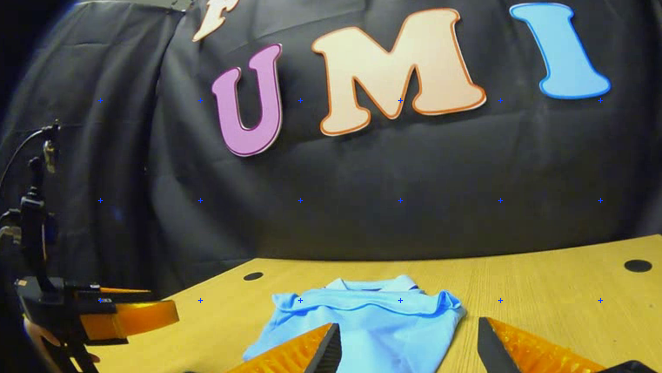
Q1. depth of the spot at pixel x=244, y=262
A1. approximately 0.81 metres

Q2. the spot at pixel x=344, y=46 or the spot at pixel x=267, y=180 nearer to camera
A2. the spot at pixel x=344, y=46

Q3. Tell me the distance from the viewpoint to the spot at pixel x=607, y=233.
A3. approximately 0.36 metres

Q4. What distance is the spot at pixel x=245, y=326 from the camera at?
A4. approximately 0.41 metres

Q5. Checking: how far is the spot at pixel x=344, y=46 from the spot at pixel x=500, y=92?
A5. approximately 0.37 metres

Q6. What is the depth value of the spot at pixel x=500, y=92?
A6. approximately 0.45 metres

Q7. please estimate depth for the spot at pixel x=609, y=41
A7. approximately 0.30 metres

